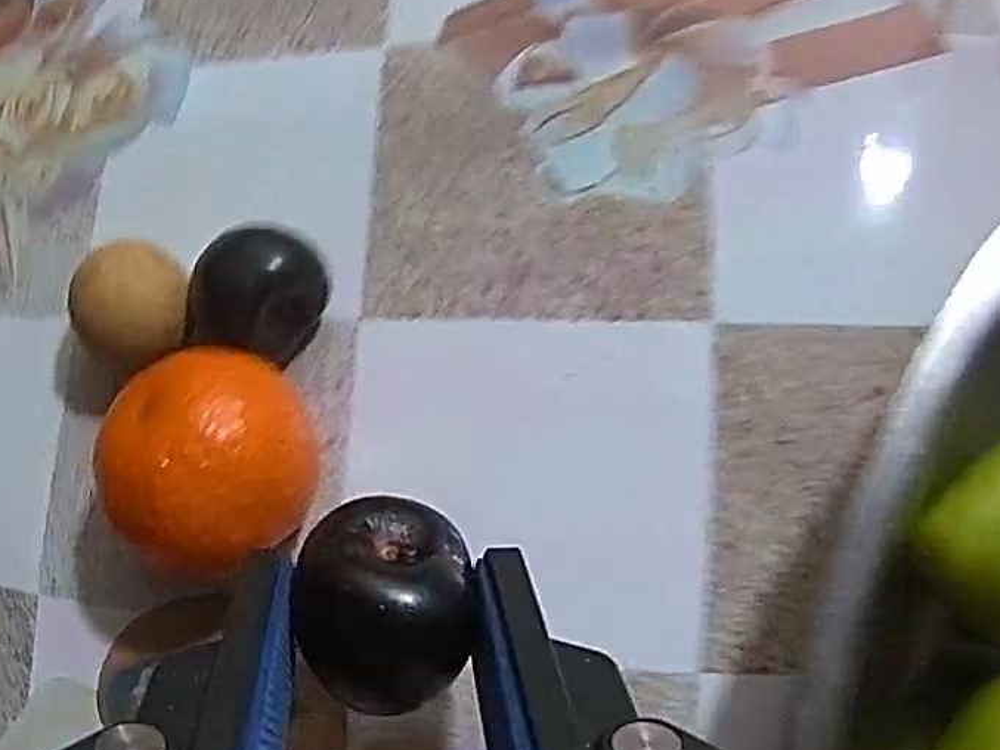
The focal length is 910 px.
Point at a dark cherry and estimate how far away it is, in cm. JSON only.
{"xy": [380, 598], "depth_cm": 11.0}
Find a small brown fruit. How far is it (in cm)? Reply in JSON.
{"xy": [126, 298], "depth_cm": 16.7}
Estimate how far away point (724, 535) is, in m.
0.14
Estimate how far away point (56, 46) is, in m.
0.22
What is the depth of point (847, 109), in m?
0.15
